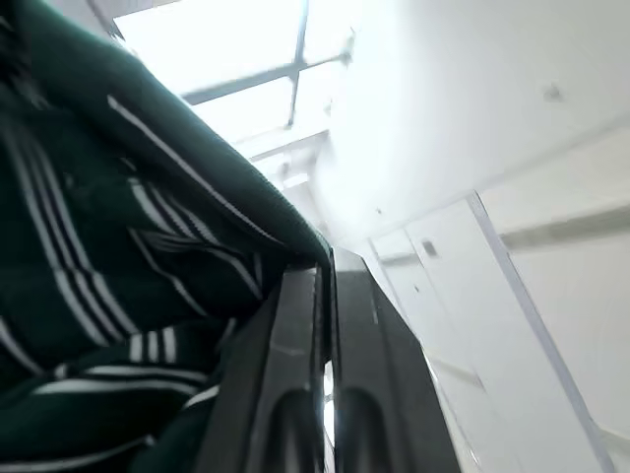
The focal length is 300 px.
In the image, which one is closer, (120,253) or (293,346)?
(293,346)

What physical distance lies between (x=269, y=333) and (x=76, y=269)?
0.071m

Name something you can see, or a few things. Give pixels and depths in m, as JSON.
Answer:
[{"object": "T-shirt", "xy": [119, 246], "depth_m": 0.092}]

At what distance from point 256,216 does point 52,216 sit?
64 millimetres

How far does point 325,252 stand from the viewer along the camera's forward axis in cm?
8.2

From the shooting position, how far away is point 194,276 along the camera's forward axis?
0.092 m

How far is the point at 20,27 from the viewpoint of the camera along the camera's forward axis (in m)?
0.075

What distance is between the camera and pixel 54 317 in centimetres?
8.8

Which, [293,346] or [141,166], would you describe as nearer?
[293,346]

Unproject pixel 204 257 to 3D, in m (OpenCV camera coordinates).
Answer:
(-0.035, 0.003, 0.092)

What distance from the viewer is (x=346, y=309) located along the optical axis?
6.4 centimetres

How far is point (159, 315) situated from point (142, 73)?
67 mm

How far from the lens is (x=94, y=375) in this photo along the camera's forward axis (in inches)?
2.98

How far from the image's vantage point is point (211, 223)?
3.37 inches

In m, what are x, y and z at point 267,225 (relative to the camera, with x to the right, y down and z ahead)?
(-0.014, -0.007, 0.082)

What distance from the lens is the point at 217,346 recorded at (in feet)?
0.300

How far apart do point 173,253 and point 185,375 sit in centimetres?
3.6
